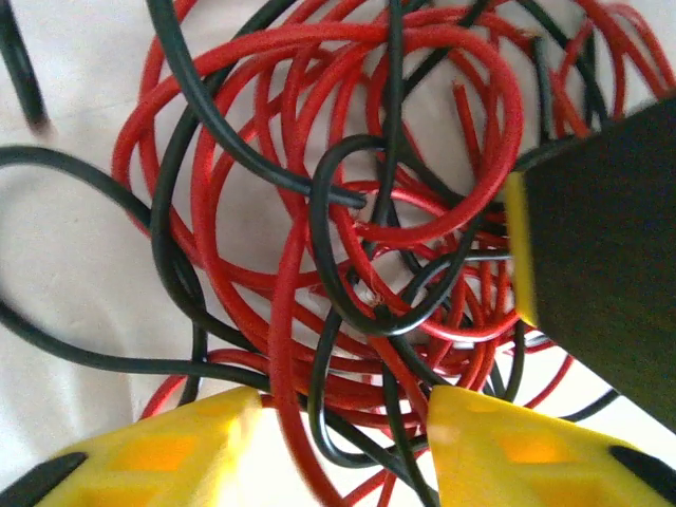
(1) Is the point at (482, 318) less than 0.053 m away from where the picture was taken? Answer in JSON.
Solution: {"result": false}
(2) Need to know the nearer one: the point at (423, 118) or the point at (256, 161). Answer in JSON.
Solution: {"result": "point at (256, 161)"}
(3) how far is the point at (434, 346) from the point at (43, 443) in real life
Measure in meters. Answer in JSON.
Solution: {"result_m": 0.104}
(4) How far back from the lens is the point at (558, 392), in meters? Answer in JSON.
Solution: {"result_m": 0.157}
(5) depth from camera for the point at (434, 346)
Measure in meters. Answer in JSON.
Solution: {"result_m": 0.116}
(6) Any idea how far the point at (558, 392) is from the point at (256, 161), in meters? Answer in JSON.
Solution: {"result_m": 0.147}
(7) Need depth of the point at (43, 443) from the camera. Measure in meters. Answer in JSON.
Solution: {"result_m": 0.103}
